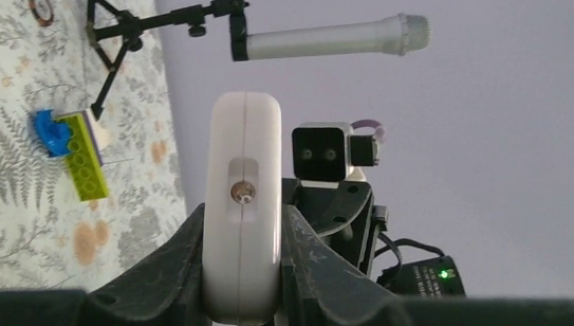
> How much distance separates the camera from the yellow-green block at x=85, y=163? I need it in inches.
18.5 inches
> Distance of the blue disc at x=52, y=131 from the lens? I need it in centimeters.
43.4 centimeters
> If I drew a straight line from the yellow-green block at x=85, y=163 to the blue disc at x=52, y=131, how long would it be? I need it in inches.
2.0 inches
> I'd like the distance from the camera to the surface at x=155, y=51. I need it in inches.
32.4 inches
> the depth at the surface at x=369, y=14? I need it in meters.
0.855 meters
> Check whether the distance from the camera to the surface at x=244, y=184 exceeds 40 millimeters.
Yes
